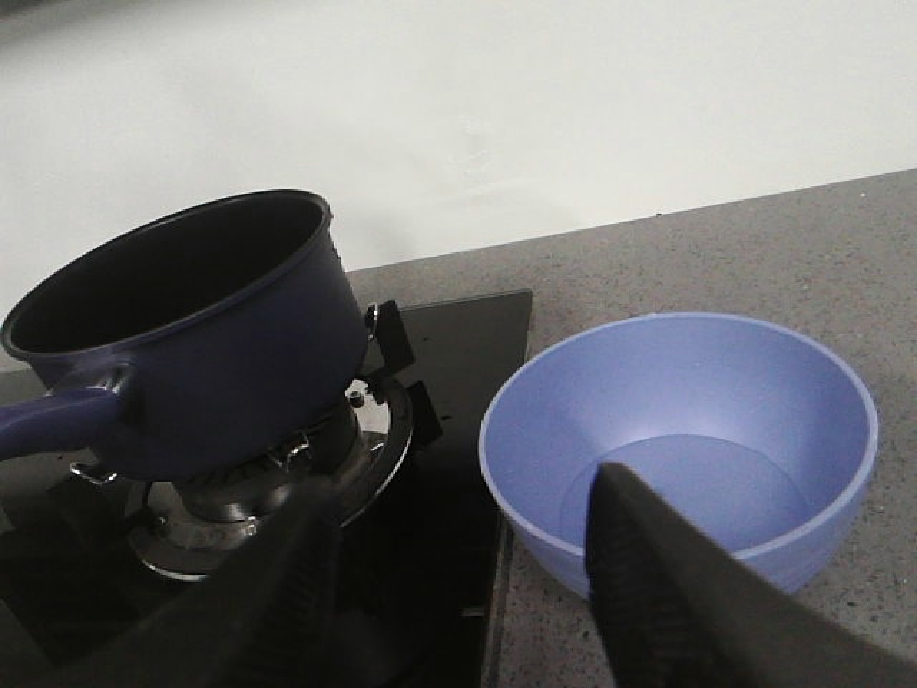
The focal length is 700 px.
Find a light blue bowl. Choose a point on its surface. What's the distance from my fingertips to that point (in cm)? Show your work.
Where the fingertips would meet: pixel (468, 519), depth ≈ 11.7 cm
Light blue bowl: pixel (742, 422), depth ≈ 32.1 cm
Ahead = object depth − fingertip depth = 32.1 − 11.7 = 20.4 cm
Right of the fingertips ≈ 12.6 cm
Down from the fingertips ≈ 1.1 cm
Distance = √(ahead² + right² + down²) = √(20.4² + 12.6² + 1.1²) = 24.0 cm
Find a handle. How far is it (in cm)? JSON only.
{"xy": [62, 422], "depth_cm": 26.7}
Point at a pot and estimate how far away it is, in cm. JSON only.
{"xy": [198, 337], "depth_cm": 30.4}
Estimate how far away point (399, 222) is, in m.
0.636
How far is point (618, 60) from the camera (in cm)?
54.8
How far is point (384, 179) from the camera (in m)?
0.614
